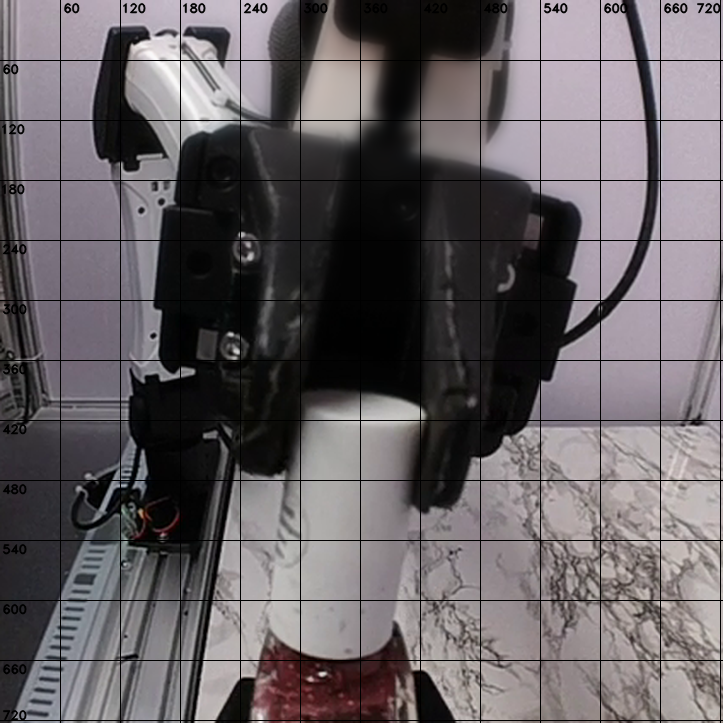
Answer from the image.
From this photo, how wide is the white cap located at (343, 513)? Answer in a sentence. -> The white cap located at (343, 513) measures 0.6 inches across.
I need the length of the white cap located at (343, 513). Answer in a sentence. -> The longest visible dimension of the white cap located at (343, 513) is 1.2 inches.
